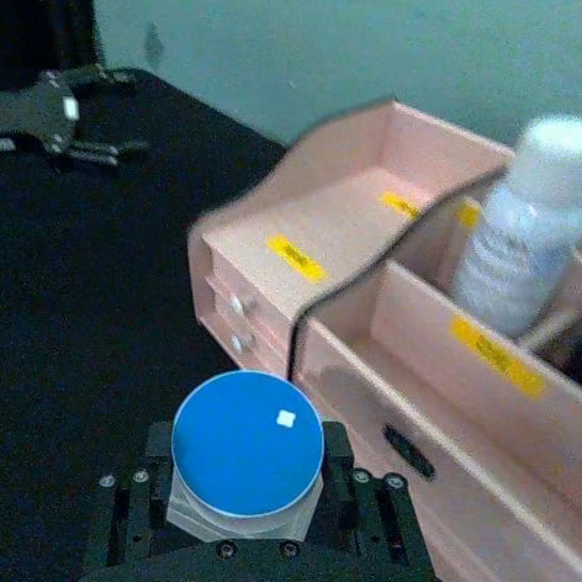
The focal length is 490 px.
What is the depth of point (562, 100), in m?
0.345
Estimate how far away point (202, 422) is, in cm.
15.1
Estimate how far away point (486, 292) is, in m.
0.242
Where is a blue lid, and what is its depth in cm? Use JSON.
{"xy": [248, 434], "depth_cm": 14.8}
